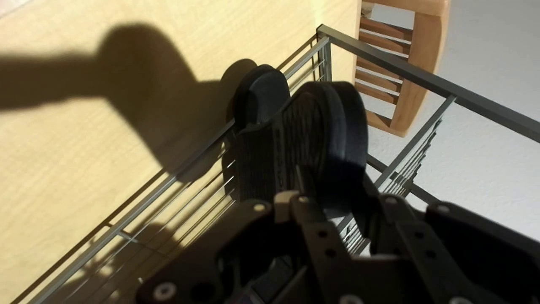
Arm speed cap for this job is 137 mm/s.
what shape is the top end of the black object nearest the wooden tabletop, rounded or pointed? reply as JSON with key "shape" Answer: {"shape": "rounded"}
How far is the surface at (x=426, y=232) from me, looking through this camera? Tell me briefly. Answer: About 9.9 centimetres from the camera.
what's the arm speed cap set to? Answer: 137 mm/s
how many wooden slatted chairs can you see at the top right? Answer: There is one wooden slatted chair.
what depth is the pale yellow wooden table located at (x=63, y=134) at
Tell me briefly. Answer: It's about 29.1 centimetres away.
Which object has the greater depth, the surface at (x=278, y=204) or the surface at (x=507, y=80)? Tell me briefly. Answer: The surface at (x=507, y=80), I'd say.
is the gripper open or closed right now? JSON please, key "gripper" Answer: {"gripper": "closed"}
